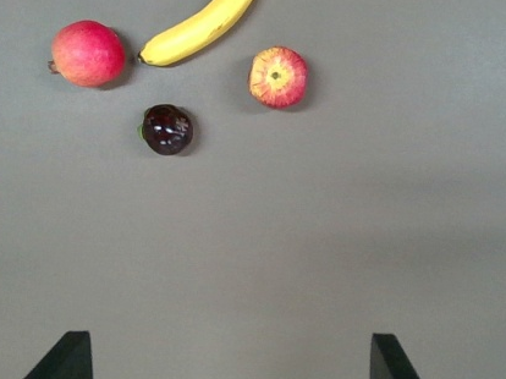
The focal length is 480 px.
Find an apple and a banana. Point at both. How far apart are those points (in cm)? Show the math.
Apple: pixel (279, 70), depth ≈ 52.5 cm
Banana: pixel (203, 27), depth ≈ 54.7 cm
Gap in the image plane ≈ 10.3 cm
Depth gap = 54.7 − 52.5 = 2.2 cm
Straight-line distance = √(gap in the image plane² + depth gap²) = √(10.3² + 2.2²) = 10.5 cm
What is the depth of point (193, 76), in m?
0.590
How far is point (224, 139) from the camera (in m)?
0.598
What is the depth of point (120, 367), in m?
0.640
